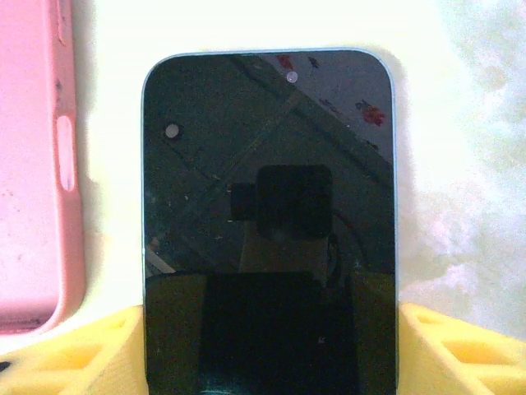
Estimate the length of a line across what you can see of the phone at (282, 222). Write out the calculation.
Actual size ≈ 6.8 cm
Opposite edges: (144, 225), (394, 221)
Size in the image = √((394 − 144)² + (225 − 221)²) = 250 px
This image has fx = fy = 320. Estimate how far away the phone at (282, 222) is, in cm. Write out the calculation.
Depth = focal length × actual size / size in the image = 320 × 6.8 / 250 = 8.7 cm
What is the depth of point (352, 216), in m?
0.086
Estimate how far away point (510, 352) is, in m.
0.064
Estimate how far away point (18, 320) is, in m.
0.098
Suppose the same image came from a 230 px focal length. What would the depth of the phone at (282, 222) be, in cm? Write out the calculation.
Depth = focal length × actual size / size in the image = 230 × 6.8 / 250 = 6.3 cm
